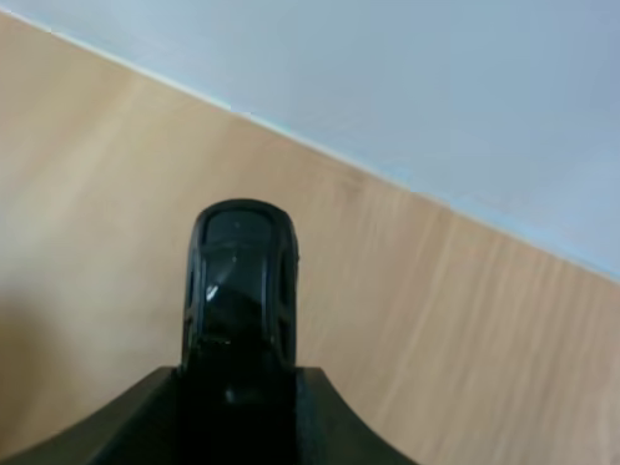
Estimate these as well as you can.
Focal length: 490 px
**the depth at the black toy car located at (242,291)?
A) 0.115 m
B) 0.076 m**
A

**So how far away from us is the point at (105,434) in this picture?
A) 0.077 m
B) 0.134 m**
A

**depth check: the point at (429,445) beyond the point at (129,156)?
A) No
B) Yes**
A

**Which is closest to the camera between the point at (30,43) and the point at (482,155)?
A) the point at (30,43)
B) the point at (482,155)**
B

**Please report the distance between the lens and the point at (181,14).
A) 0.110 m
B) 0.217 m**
B

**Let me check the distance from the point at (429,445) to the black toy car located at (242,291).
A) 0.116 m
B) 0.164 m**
A

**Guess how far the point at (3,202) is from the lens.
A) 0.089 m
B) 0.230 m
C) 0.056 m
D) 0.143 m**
B

